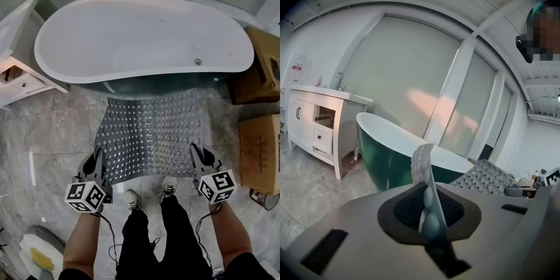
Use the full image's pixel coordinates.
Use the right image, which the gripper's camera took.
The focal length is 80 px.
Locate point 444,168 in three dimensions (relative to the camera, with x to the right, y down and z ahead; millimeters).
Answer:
(138, 165, 445)

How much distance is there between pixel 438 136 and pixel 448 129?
0.978 ft

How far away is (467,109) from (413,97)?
938mm

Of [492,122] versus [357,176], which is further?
[492,122]

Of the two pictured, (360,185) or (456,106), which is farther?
(456,106)

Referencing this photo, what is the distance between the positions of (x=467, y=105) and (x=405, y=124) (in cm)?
110.4

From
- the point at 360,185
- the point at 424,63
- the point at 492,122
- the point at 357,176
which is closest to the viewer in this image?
the point at 360,185

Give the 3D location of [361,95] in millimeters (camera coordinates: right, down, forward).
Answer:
(-822, -608, 943)

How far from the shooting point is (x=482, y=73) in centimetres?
108.3

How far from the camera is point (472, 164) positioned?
3.022 ft

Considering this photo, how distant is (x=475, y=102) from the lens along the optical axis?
48.69 inches

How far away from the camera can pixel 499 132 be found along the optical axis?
1.55 meters

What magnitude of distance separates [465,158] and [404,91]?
1603 millimetres

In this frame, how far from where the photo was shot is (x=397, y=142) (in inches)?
36.16

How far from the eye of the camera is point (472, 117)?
4.302 ft

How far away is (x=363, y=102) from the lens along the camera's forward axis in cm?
70.8

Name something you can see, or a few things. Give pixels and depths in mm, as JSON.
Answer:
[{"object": "tub", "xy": [386, 148], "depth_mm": 347}]

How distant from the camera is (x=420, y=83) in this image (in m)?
1.03
